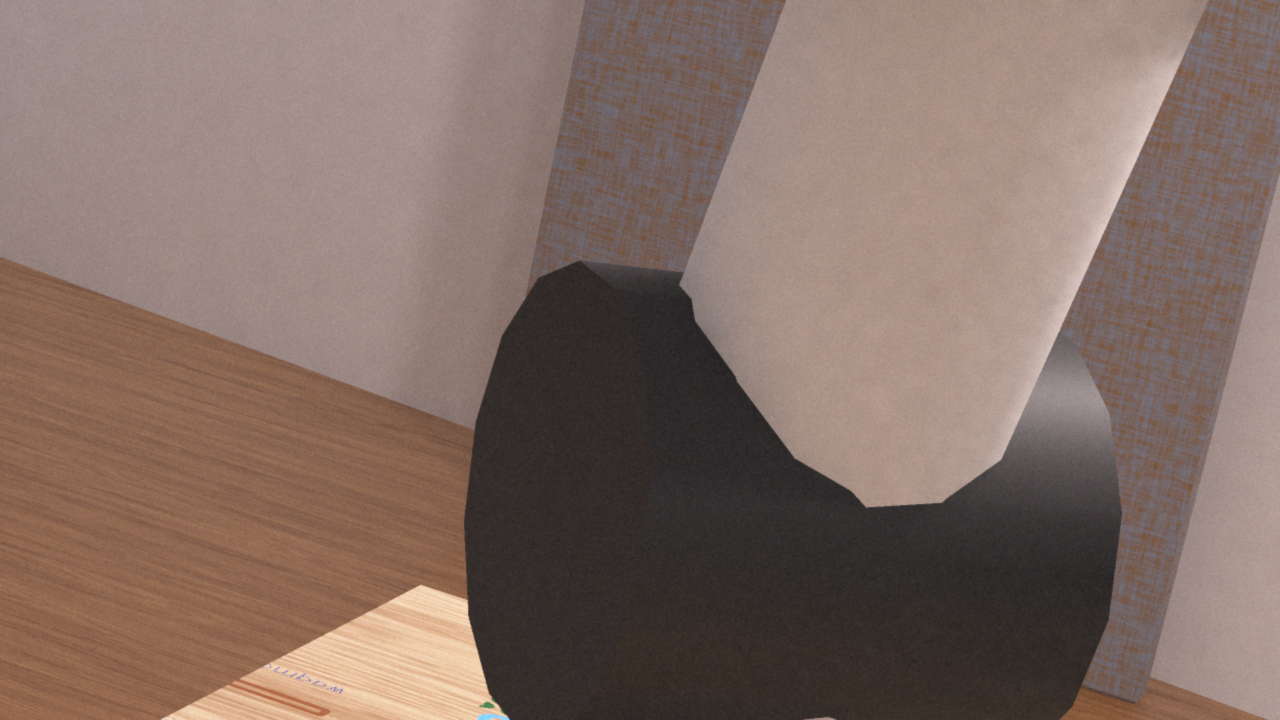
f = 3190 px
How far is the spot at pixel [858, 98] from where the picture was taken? Measured from the camera, the spot at pixel [858, 98] is 60 cm away.
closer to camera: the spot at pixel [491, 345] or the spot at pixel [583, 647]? The nearer to the camera, of the spot at pixel [491, 345] and the spot at pixel [583, 647], is the spot at pixel [583, 647].
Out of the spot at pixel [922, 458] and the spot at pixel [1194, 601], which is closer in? When the spot at pixel [922, 458] and the spot at pixel [1194, 601] are compared by distance to the camera, the closer is the spot at pixel [922, 458].
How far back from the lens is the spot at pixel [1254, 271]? From the viewpoint of this photo, the spot at pixel [1254, 271] is 387 cm away.
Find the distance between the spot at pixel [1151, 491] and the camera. The range from the camera to the spot at pixel [1151, 491] is 382 cm.
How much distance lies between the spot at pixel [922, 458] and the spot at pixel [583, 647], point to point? Straight-line distance, the spot at pixel [922, 458] to the spot at pixel [583, 647]: 8 cm.
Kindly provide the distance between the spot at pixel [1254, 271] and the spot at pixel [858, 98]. The direct distance between the spot at pixel [1254, 271] and the spot at pixel [858, 98] works out to 334 cm.
